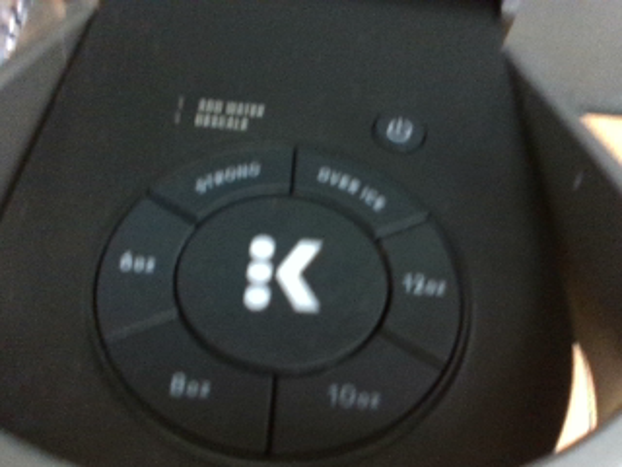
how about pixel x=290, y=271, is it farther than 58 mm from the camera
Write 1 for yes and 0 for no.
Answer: 1
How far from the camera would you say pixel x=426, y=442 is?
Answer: 114 mm.
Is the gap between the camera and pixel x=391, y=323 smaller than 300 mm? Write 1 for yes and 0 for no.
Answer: 1
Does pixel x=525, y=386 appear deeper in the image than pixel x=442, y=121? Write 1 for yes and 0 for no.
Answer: 0
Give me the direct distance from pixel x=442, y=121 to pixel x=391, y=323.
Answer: 56 mm.
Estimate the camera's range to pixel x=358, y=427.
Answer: 114 mm.
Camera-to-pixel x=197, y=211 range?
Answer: 131 mm.
